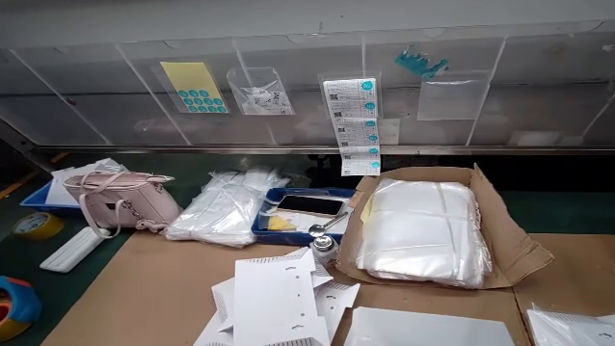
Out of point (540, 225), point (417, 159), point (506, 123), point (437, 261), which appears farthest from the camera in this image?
point (417, 159)

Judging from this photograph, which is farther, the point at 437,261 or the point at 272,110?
the point at 272,110

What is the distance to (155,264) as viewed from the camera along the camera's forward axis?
2.405 feet

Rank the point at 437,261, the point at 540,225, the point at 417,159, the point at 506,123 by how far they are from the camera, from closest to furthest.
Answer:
the point at 437,261
the point at 506,123
the point at 540,225
the point at 417,159

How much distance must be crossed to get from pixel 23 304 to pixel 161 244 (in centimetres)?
29.9

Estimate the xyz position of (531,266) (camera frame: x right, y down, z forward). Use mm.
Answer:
(385, 213, 468)

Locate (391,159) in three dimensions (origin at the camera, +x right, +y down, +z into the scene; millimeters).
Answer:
(264, -53, 949)

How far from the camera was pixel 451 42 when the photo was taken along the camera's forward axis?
0.501 m

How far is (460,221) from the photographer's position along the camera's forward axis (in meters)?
0.610

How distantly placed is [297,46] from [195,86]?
0.237 m

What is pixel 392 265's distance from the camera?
0.559 m

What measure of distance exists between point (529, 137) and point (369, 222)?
16.49 inches

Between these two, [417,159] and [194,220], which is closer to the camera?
[194,220]

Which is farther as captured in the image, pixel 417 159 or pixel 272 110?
pixel 417 159

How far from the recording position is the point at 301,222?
73.4 centimetres

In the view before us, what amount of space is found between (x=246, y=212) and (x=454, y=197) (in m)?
0.493

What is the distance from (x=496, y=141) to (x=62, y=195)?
1.186 meters

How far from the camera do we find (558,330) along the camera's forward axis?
427 millimetres

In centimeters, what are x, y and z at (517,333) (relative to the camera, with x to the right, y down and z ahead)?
(36.7, 37.3, 46.4)

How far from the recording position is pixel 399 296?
559 mm

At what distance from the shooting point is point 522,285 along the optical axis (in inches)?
20.88

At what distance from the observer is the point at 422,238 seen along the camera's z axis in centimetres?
58.6

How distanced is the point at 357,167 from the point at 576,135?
460 mm
